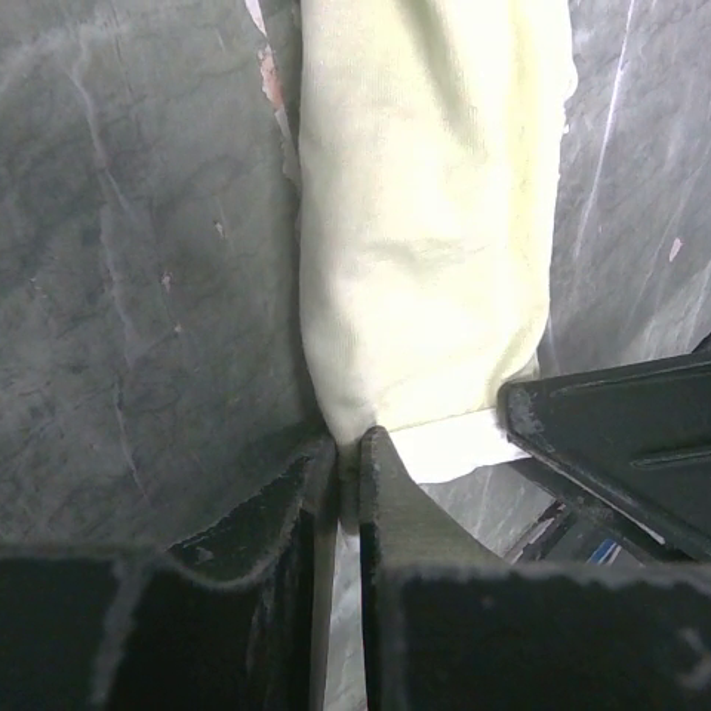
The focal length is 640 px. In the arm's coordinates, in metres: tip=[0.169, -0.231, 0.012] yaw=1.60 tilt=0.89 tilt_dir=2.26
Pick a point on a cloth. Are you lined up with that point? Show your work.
Cloth: pixel (436, 74)
Where the gripper would land if lowered vertically: (333, 425)
Offset right in the picture: about 0.019 m
Offset up in the picture: about 0.076 m
Picture right, in the arm's axes = (cos(yaw), sin(yaw)) = (cos(1.60), sin(1.60)) = (-0.029, 1.000)
Picture up, in the arm's axes = (-sin(yaw), cos(yaw)) = (-1.000, -0.029)
Move = offset right * picture right + offset up * picture up = 0.019 * (-0.029, 1.000) + 0.076 * (-1.000, -0.029) = (-0.077, 0.017) m
New position = tip + move = (0.169, -0.231) + (-0.077, 0.017) = (0.092, -0.214) m
Distance to move = sqrt((-0.077)^2 + 0.017^2) = 0.079 m
Lined up (within 0.02 m)? 0.079 >= 0.02, so no
